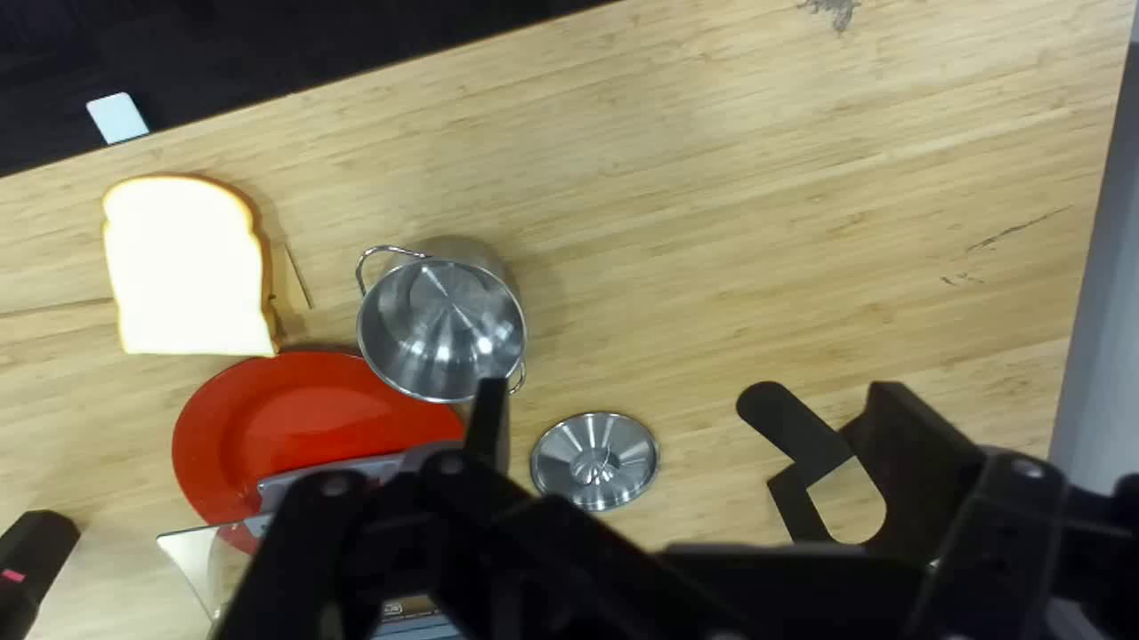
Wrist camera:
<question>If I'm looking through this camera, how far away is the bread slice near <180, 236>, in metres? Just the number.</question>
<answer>0.462</answer>
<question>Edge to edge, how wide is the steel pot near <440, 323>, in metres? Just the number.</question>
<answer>0.122</answer>
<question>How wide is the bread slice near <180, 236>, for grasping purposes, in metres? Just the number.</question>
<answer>0.109</answer>
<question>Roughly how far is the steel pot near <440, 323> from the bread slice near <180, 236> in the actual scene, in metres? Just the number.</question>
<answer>0.193</answer>
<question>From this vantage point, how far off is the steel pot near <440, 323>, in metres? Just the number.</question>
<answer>0.528</answer>
